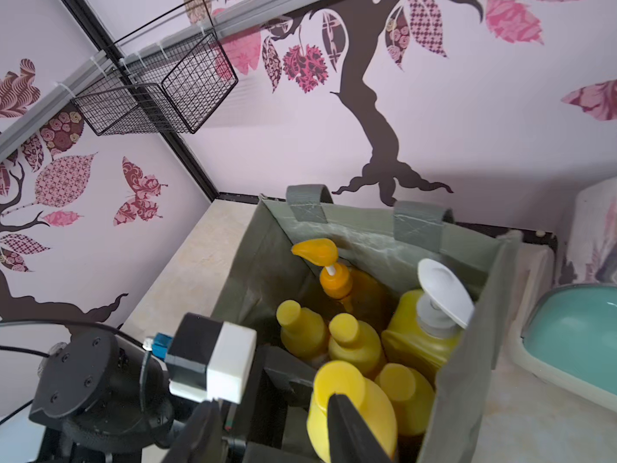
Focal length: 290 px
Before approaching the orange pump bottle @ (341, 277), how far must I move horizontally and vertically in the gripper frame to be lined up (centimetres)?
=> 7.6 centimetres to the right; 8.9 centimetres down
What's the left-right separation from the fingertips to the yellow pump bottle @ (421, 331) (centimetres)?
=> 13.7 centimetres to the right
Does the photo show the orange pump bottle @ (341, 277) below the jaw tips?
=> No
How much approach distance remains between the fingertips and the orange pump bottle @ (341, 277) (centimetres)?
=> Approx. 22.6 centimetres
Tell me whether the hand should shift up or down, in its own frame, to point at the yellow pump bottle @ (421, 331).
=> Down
